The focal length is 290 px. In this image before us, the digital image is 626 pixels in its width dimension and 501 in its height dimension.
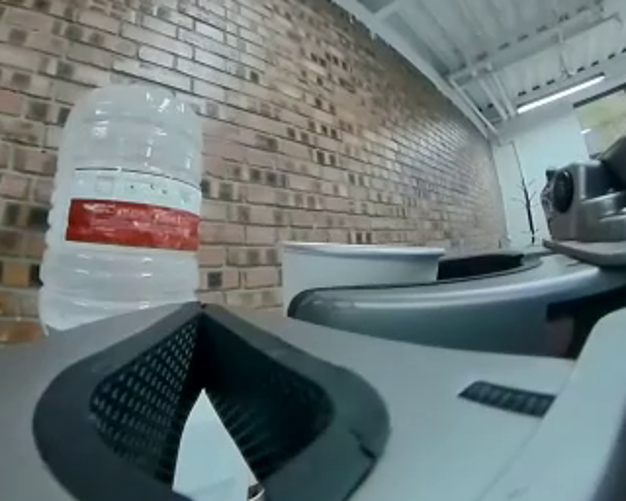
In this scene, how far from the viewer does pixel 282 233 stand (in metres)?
0.956

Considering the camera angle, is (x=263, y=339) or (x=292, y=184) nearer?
(x=263, y=339)

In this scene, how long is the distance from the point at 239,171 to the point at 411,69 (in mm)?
2044

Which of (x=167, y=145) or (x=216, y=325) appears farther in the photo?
(x=167, y=145)

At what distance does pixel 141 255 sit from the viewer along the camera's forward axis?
13.06 inches

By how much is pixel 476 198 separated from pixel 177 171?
3.223 m

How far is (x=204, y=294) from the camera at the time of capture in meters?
0.748

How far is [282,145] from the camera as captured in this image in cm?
96.8

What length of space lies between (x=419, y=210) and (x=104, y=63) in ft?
5.703

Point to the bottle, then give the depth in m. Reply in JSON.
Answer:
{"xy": [128, 210], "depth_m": 0.316}

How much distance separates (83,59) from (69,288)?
0.584 meters

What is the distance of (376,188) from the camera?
1428 mm

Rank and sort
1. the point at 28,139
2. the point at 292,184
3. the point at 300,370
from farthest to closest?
the point at 292,184 → the point at 28,139 → the point at 300,370

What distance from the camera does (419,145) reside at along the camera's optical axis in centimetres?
193.9

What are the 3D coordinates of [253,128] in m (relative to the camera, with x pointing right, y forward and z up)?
(-0.175, 0.871, 0.381)

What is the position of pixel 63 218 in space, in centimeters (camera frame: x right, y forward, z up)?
(-31.1, 29.2, 2.0)

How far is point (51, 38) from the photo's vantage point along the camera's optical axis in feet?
1.254

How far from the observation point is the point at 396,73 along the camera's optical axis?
1.859 metres
